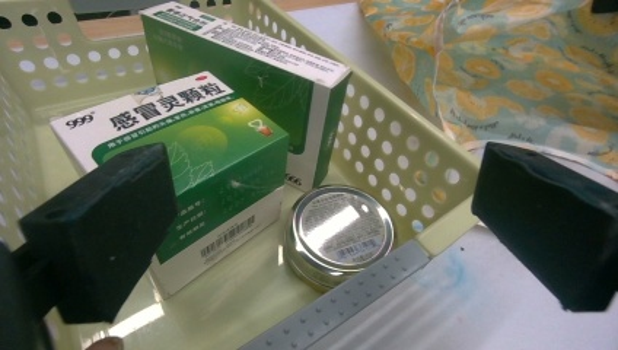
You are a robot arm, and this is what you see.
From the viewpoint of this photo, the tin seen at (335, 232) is 19.1 centimeters away.
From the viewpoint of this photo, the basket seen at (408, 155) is 19.3 centimeters away.
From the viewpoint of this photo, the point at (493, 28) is 25.0 centimeters away.
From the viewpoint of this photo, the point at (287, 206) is 22.9 centimeters away.
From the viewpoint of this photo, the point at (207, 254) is 17.7 centimeters away.
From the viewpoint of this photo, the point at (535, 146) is 31.2 centimeters away.
